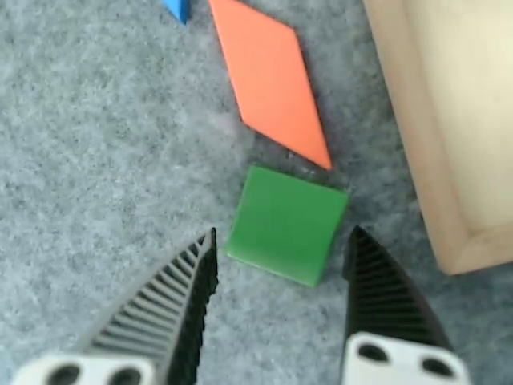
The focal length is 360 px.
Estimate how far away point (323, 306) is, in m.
0.137
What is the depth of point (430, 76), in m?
0.120
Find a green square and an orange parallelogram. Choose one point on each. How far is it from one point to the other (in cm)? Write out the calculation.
Green square: pixel (288, 225), depth ~ 12.6 cm
Orange parallelogram: pixel (270, 76), depth ~ 12.3 cm
Gap across the image ~ 5.1 cm
Depth gap = 12.6 - 12.3 = 0.3 cm
Total distance = sqrt(gap across the image**2 + depth gap**2) = sqrt(5.1**2 + 0.3**2) = 5.1 cm
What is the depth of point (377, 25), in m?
0.116
